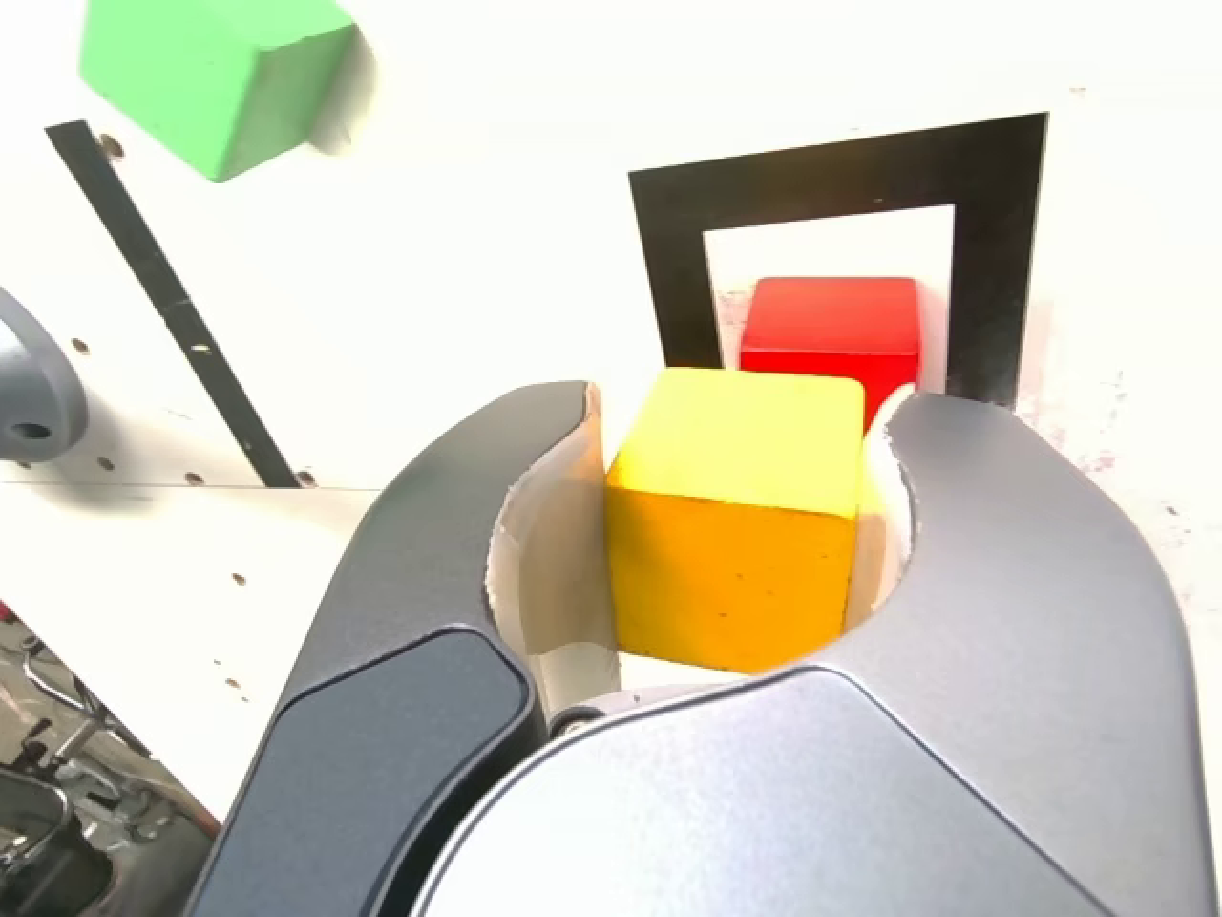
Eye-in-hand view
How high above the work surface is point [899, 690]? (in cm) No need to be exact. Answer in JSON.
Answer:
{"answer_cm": 15}
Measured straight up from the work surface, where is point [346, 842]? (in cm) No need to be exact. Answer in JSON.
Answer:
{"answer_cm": 17}
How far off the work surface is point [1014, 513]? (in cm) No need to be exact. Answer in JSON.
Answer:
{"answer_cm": 13}
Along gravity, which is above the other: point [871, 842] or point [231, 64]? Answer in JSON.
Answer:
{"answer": "point [871, 842]"}
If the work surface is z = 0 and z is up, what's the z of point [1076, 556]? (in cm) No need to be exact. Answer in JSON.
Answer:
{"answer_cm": 13}
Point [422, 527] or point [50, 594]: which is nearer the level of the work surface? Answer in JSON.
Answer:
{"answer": "point [50, 594]"}
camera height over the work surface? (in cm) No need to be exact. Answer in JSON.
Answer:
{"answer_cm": 19}
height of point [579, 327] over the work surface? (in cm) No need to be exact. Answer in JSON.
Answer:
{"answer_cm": 0}
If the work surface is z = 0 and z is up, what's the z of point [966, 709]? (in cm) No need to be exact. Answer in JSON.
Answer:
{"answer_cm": 15}
